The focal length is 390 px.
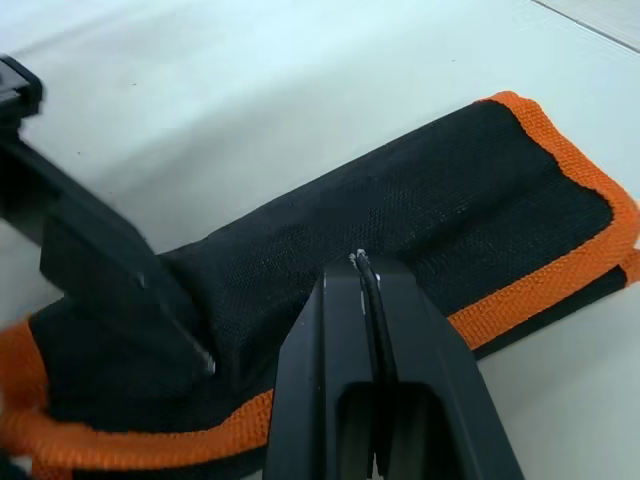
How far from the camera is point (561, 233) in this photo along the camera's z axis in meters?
0.108

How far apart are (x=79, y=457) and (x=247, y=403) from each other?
38 millimetres

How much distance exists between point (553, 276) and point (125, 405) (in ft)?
0.376

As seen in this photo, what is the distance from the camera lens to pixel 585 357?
9.6 centimetres

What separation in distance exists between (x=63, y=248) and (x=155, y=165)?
66 mm

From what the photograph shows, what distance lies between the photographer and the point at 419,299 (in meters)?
0.073

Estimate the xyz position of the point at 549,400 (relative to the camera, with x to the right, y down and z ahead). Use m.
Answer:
(0.054, 0.038, 0.092)

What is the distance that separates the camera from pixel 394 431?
6.1 centimetres

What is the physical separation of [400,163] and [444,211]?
2.2 centimetres

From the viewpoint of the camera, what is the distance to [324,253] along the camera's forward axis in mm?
110

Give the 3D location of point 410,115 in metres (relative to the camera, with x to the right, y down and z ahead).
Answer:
(0.034, -0.047, 0.152)

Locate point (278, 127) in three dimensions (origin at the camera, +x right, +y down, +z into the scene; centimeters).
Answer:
(-1.8, -4.4, 15.9)

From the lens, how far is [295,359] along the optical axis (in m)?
0.062

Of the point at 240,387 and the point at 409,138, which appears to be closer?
the point at 240,387

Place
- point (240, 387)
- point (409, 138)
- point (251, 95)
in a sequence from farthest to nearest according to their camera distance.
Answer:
point (251, 95)
point (409, 138)
point (240, 387)

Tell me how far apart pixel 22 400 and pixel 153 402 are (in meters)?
0.035

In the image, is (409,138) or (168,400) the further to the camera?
(409,138)

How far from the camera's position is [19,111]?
0.099m

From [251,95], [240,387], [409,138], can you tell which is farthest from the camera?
[251,95]

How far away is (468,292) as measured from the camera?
0.334 ft

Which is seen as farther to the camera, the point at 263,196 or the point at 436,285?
the point at 263,196

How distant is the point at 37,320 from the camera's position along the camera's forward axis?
10.7 centimetres

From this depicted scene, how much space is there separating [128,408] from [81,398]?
14mm
